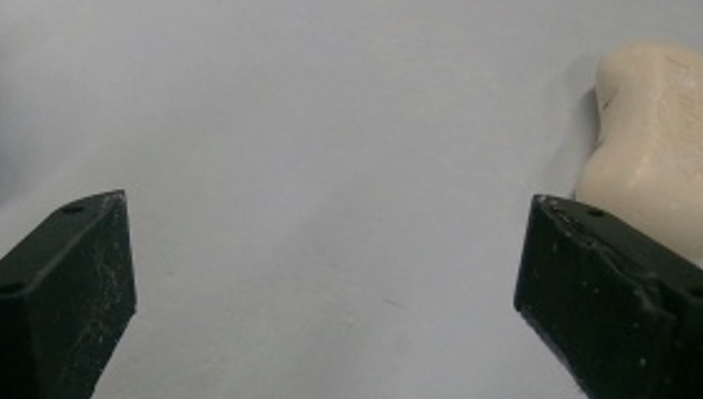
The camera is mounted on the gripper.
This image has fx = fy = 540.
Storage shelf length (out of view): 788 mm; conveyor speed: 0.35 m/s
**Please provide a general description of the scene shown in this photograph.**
The photograph shows a plain, light grey surface viewed between two dark gripper fingers. A smooth, cream-coloured object with a narrowed middle and faint markings on it lies at the right edge, partly cut off by the frame.

**Need to know the nearer one: the spot at (x=175, y=120) or the spot at (x=372, y=23).**
Pretty sure it's the spot at (x=175, y=120).

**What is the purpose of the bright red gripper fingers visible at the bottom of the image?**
The gripper fingers are black rather than bright red, and they appear intended for grasping objects.

**Camera-to-soap at pixel (x=664, y=143) range (centimetres)?**
Approximately 20.2 centimeters.

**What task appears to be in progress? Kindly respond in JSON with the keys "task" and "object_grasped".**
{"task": "possibly approaching or moving away from a cream-coloured object on a grey surface", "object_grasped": false}

**Determine whether the spot at (x=260, y=103) or the spot at (x=220, y=307) is closer to the camera.**
The spot at (x=220, y=307), I think.

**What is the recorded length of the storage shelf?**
788 mm

